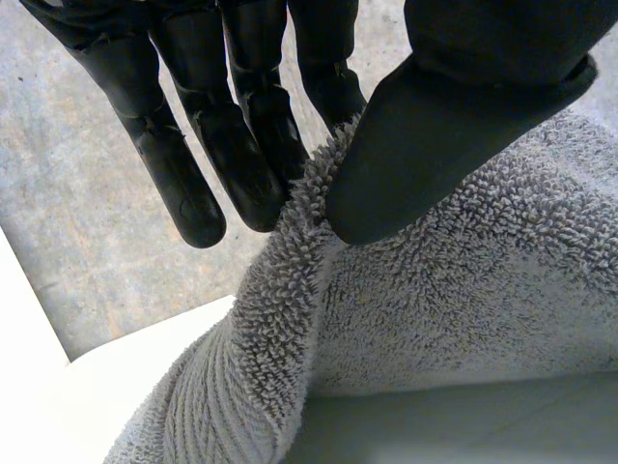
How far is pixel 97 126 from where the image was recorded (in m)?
0.646

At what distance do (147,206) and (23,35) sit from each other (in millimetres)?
327

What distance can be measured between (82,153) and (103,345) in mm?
347

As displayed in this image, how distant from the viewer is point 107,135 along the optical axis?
65.1cm

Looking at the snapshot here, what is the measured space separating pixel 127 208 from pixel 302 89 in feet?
1.268

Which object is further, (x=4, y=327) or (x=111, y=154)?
(x=111, y=154)

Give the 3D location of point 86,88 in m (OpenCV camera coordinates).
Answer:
(-0.377, -0.248, 0.635)

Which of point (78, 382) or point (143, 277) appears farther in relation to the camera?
point (143, 277)

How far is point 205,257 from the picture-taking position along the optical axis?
0.714 m

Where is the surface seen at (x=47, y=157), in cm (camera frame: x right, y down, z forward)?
(-44.4, -13.3, 63.7)

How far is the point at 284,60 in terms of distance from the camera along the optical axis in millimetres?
696

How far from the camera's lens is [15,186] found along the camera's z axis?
0.633 m

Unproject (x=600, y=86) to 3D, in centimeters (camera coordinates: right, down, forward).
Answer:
(65.9, -33.8, 85.4)

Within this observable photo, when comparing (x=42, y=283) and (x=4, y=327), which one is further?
(x=42, y=283)

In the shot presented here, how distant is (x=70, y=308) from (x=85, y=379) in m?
0.165

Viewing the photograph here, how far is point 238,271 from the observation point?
732mm

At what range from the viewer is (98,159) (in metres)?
0.654

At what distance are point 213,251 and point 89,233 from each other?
0.218 meters

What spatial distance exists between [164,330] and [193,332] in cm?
8.3

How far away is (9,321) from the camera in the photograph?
560 mm

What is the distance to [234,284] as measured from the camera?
2.406 feet
